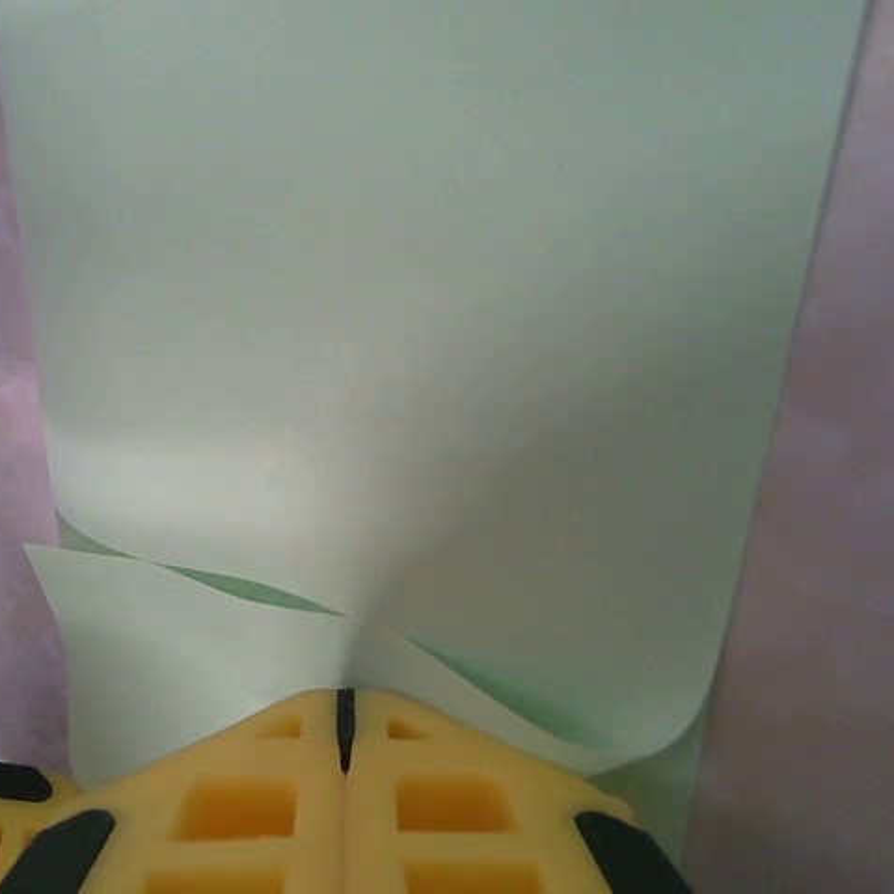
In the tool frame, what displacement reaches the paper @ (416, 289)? Right: 7 millimeters; up: 55 millimeters; forward: 8 millimeters
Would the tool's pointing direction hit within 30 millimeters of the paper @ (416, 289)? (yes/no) No
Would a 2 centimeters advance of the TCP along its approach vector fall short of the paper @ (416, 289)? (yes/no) No
